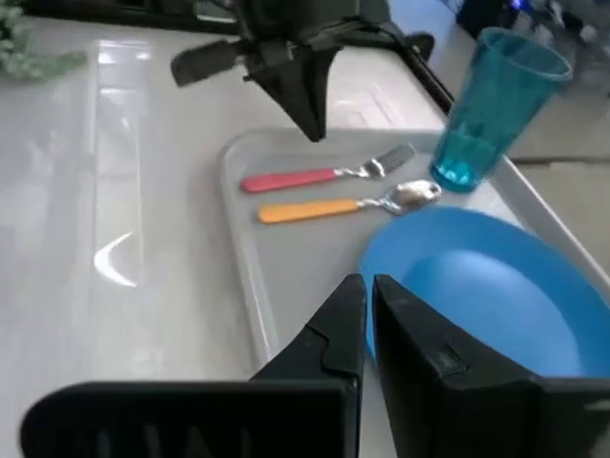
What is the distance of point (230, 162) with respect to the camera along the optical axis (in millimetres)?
406

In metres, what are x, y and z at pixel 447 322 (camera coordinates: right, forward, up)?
(0.027, 0.075, -0.017)

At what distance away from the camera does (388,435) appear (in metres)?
0.27

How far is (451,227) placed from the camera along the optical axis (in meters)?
0.40

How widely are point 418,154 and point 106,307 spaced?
37.0 centimetres

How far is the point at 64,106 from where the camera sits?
1.407 feet

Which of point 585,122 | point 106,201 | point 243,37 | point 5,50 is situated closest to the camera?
point 243,37

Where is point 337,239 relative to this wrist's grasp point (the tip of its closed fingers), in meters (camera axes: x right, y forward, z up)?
(0.012, 0.270, 0.008)

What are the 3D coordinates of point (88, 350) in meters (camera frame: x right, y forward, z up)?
(-0.139, 0.276, -0.078)

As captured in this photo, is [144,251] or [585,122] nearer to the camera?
[144,251]

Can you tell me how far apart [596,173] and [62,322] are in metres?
2.58

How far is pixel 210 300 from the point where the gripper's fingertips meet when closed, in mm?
228

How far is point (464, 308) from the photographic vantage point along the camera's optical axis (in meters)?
0.35

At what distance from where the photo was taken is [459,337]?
6.8cm

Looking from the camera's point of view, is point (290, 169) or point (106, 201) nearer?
point (106, 201)

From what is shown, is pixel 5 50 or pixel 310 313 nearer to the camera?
pixel 310 313

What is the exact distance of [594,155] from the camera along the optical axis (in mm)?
2224

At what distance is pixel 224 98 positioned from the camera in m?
0.49

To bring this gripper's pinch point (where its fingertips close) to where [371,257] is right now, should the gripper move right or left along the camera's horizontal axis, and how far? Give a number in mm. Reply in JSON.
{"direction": "right", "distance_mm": 38}

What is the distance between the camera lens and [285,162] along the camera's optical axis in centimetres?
43.5

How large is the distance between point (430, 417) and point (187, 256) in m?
0.30

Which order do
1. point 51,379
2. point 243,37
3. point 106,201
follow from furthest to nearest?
point 106,201
point 243,37
point 51,379

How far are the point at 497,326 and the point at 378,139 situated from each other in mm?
246

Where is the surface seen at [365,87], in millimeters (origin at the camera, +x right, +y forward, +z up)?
(87, 580, 202)

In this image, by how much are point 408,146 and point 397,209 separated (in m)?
0.12

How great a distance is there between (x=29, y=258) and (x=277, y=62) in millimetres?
229

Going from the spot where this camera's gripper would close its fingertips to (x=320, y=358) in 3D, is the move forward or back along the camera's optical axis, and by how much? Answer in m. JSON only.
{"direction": "back", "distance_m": 0.045}
